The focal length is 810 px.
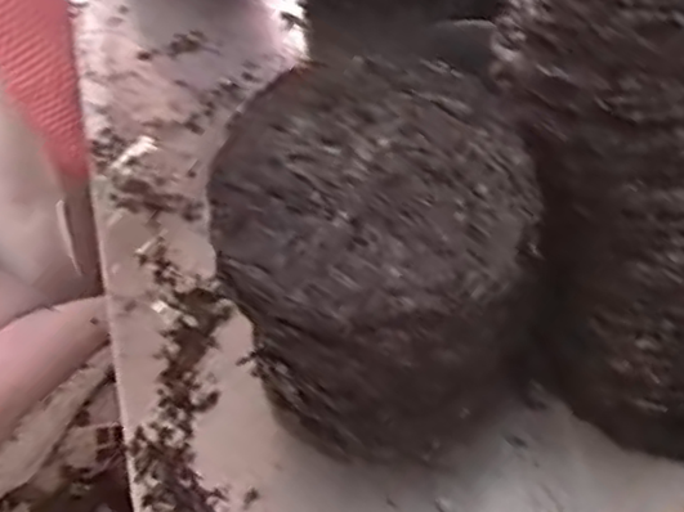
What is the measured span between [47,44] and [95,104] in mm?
178

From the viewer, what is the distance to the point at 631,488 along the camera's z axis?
1.910ft

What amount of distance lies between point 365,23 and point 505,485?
2.061ft

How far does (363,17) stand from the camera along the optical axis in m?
1.009

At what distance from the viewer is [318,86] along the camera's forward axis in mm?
541

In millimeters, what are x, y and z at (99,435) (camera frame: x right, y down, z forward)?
(-263, 196, 897)

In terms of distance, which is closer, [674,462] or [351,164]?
[351,164]

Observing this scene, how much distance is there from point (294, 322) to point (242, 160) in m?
0.107

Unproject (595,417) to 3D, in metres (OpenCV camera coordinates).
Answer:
(0.192, 0.122, 0.607)

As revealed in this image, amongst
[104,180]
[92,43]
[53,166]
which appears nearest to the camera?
[104,180]

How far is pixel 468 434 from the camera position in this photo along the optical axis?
60.4cm

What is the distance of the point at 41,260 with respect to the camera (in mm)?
1180

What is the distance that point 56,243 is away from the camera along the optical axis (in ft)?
3.837

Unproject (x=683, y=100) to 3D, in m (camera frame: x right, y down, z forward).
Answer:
(0.194, -0.088, 0.454)

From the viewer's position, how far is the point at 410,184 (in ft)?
1.619

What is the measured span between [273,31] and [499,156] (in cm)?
55.5

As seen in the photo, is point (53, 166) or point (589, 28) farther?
point (53, 166)

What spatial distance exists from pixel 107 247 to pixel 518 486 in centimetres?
43.4

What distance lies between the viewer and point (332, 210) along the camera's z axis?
48.5 centimetres

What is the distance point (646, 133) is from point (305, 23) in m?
0.655

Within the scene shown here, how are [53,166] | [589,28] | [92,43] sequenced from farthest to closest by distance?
[53,166]
[92,43]
[589,28]

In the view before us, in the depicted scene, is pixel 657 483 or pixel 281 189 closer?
pixel 281 189

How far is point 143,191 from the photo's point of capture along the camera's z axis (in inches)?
32.63
